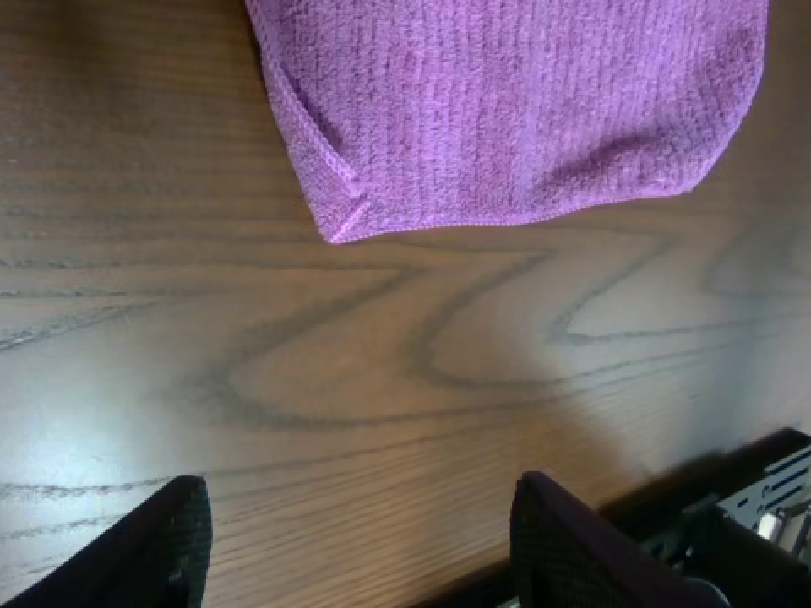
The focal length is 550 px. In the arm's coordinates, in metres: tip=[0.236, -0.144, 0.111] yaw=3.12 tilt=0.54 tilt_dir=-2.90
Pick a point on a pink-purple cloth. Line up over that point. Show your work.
Pink-purple cloth: at (478, 112)
Going straight down, the gripper lands at: (177, 304)
Offset right in the image ≈ 0.126 m
Offset up in the image ≈ 0.067 m
Image right, in the arm's axes = (cos(yaw), sin(yaw)) = (cos(3.12), sin(3.12)) = (-1.000, 0.022)
Image up, in the arm's axes = (-sin(yaw), cos(yaw)) = (-0.022, -1.000)
Move = offset right · image right + offset up · image up = 0.126 · (-1.000, 0.022) + 0.067 · (-0.022, -1.000) = (-0.127, -0.064) m
New position = tip + move = (0.236, -0.144) + (-0.127, -0.064) = (0.109, -0.208) m
Length of the move = √((-0.127)² + (-0.064)²) = 0.142 m
Lined up already (within 0.02 m)? 0.142 ≥ 0.02, so no
